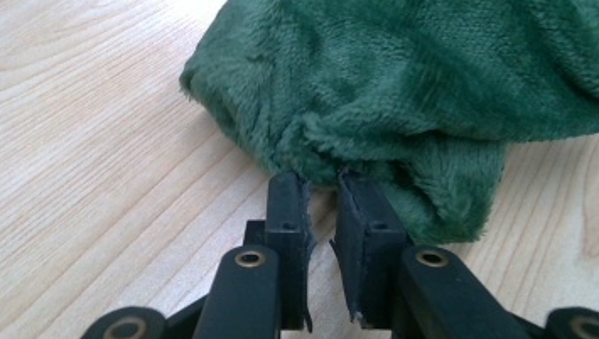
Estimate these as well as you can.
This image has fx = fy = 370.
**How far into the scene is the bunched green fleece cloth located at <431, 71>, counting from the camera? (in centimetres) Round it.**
Around 10 centimetres

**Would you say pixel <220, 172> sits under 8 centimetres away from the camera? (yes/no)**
No

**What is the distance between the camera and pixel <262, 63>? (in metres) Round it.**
Around 0.12 metres

